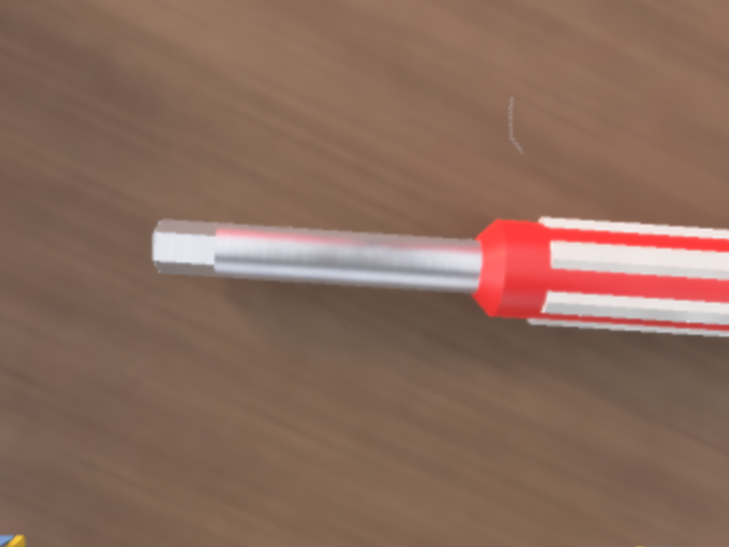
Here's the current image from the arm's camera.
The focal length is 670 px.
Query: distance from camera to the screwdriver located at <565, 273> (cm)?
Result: Roughly 10.3 centimeters from the viewpoint.
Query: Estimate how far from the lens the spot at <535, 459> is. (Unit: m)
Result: About 0.121 meters from the camera.
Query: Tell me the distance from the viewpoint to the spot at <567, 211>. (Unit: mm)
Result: Maybe 119 millimeters.
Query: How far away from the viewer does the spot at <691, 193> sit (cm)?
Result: I'd say 12.0 centimeters.
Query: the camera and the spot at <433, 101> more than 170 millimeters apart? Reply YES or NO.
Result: NO
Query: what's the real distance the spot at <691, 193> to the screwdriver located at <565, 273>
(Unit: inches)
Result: About 1.4 inches apart.
